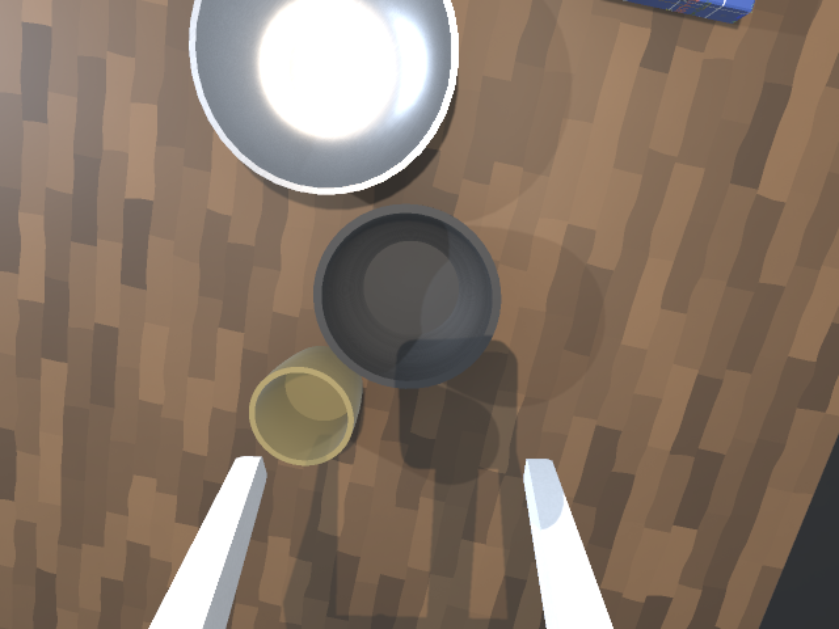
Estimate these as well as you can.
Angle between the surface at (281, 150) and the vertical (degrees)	46 deg
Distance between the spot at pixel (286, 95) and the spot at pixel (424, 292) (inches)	4.8 inches
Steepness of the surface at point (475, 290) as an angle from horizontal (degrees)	52 deg
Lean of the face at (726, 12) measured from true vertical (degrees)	2 deg
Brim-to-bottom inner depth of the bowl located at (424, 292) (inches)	1.2 inches
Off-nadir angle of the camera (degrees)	14 deg
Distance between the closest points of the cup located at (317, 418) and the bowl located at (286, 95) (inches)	3.2 inches
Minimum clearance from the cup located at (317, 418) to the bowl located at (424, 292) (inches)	0.2 inches
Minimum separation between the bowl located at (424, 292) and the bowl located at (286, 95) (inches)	0.4 inches
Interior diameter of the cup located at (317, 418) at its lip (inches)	1.8 inches
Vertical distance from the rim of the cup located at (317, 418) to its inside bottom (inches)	1.6 inches
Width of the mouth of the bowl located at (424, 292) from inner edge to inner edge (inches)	3.3 inches
